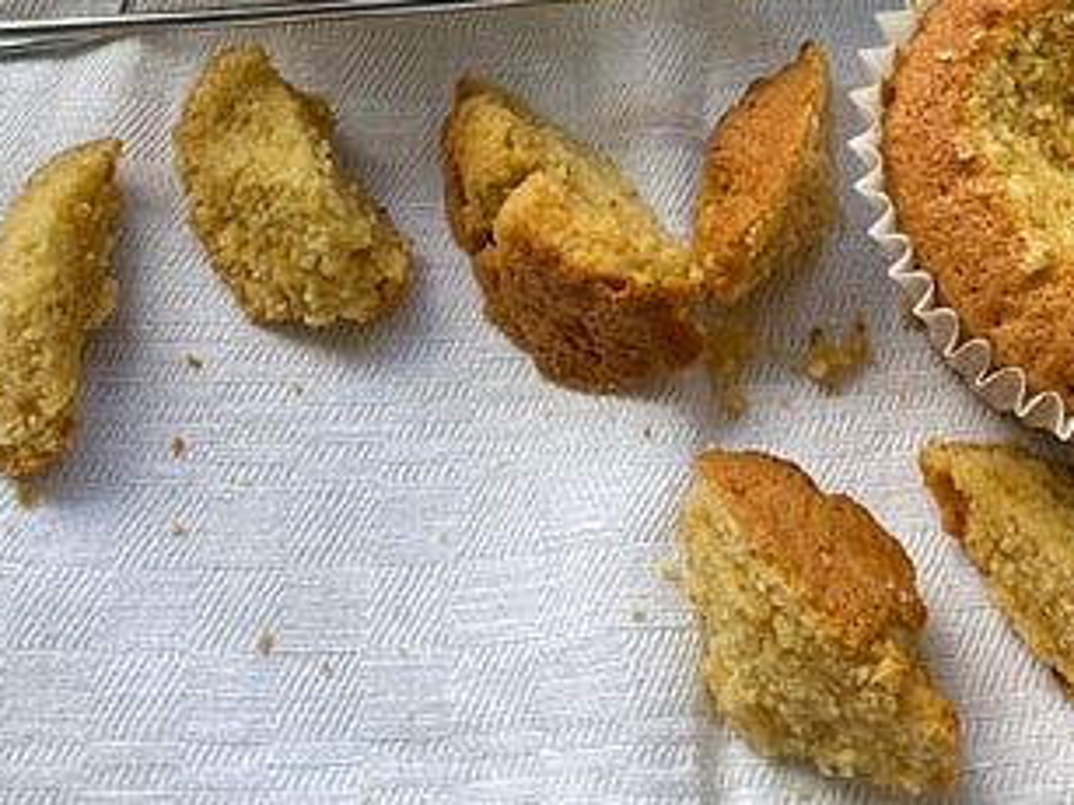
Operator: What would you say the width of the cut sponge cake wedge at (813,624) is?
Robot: 29 mm
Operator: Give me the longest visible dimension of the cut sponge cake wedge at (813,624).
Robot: 49 mm
